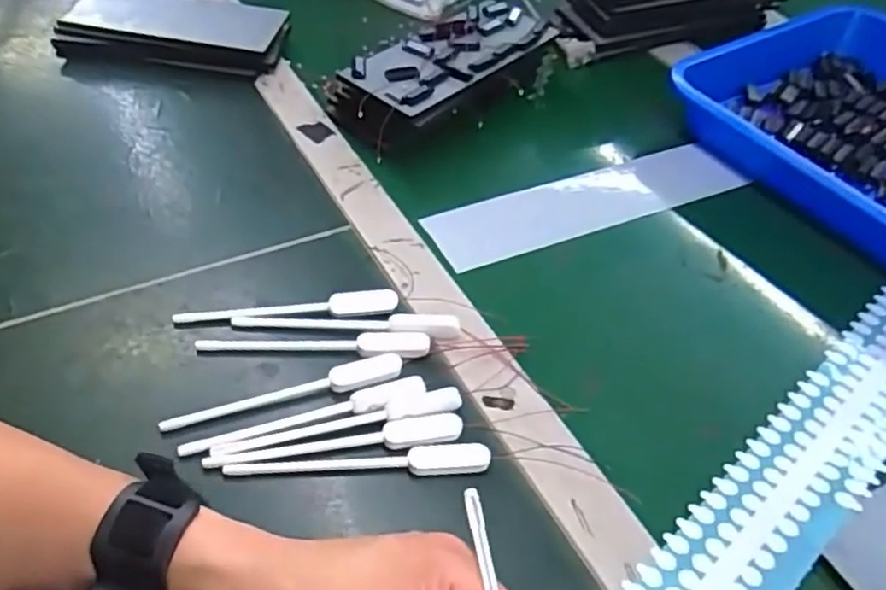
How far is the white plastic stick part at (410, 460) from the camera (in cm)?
37.3
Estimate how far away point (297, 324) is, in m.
0.43
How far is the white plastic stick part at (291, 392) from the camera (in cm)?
40.1
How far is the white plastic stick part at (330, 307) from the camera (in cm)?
44.3
